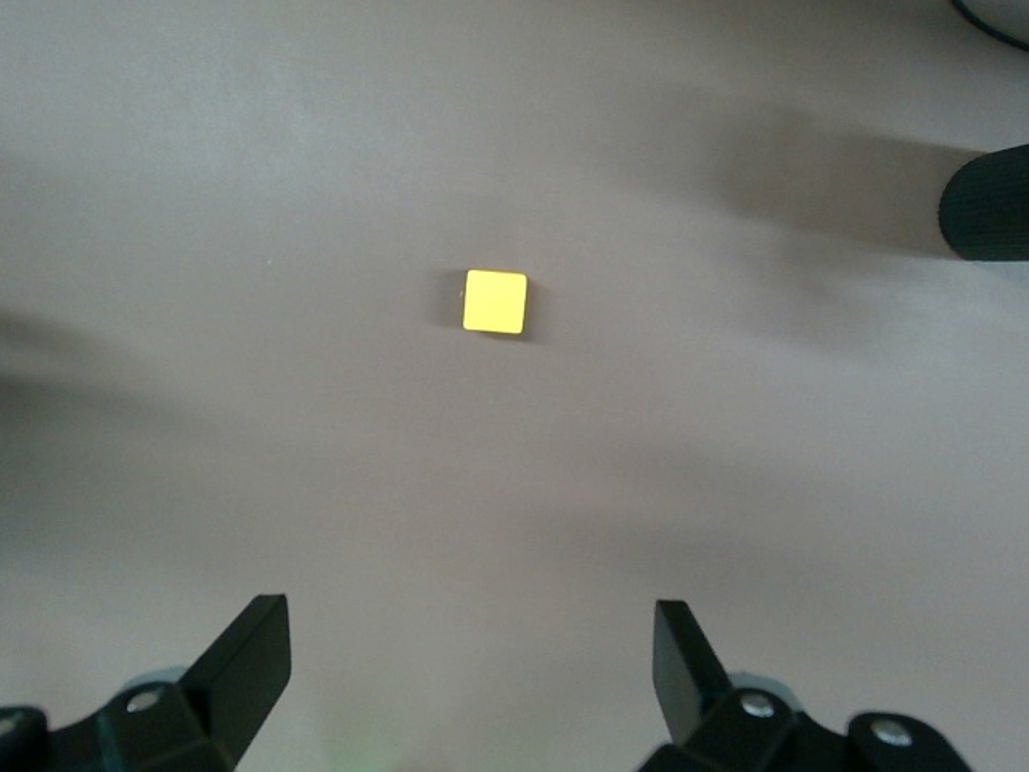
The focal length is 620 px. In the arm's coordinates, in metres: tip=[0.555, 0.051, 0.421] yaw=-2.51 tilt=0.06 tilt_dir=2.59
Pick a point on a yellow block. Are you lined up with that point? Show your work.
Yellow block: at (494, 293)
Where the gripper would land: (492, 375)
Offset right in the picture ≈ 0.003 m
Offset up in the picture ≈ 0.077 m
Picture right, in the arm's axes = (cos(yaw), sin(yaw)) = (cos(-2.51), sin(-2.51)) = (-0.807, -0.590)
Picture up, in the arm's axes = (-sin(yaw), cos(yaw)) = (0.590, -0.807)
Move = offset right × picture right + offset up × picture up = 0.003 × (-0.807, -0.590) + 0.077 × (0.590, -0.807) = (0.043, -0.064) m
Goal = tip + move = (0.555, 0.051) + (0.043, -0.064) = (0.598, -0.013) m
Length of the move = √(0.043² + (-0.064)²) = 0.077 m
Lined up (within 0.02 m)? 0.077 ≥ 0.02, so no
